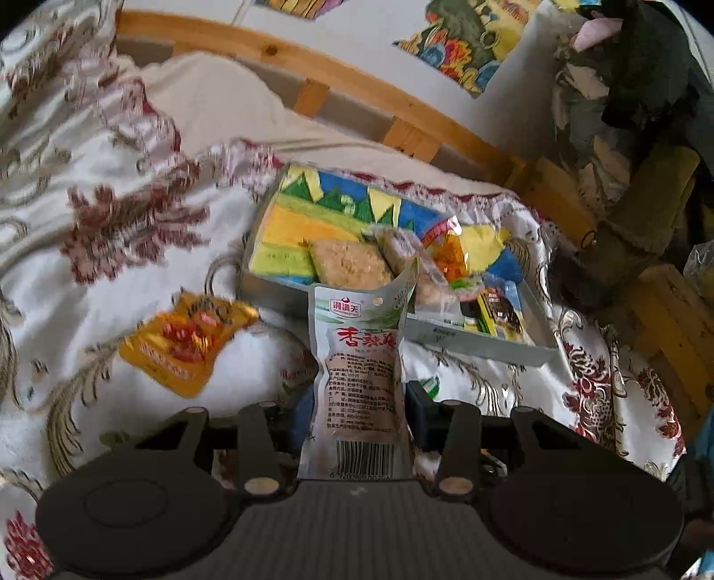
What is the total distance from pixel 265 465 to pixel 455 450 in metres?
0.045

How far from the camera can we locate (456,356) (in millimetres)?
318

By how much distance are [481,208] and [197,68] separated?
0.558 meters

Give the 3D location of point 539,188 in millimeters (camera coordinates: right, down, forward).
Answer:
(435, -297, 681)

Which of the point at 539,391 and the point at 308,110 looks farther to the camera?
the point at 308,110

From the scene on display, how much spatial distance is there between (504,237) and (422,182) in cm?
17.4

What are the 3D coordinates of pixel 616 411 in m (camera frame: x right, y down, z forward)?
(0.338, 0.134, 0.324)

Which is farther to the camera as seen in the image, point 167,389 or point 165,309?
point 165,309

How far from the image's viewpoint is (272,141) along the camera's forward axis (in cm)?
43.6

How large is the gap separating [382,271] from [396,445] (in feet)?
0.734

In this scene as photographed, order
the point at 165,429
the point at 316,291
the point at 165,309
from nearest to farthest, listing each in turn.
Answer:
the point at 165,429
the point at 316,291
the point at 165,309

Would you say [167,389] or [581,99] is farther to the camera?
[581,99]

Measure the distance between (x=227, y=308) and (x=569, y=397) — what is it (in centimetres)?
40.2

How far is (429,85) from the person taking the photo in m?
0.583

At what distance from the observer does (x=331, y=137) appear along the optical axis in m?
0.503

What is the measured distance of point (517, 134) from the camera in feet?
2.252

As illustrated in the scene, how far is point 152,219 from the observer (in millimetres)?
255

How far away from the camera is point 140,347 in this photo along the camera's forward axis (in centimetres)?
17.4

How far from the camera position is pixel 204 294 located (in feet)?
0.793

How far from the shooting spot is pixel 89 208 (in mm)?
190

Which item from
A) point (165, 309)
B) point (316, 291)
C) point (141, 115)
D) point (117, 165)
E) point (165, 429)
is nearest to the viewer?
point (165, 429)

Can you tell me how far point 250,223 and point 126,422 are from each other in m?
0.248

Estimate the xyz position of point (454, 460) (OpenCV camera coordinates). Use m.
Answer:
(0.022, 0.035, 0.069)
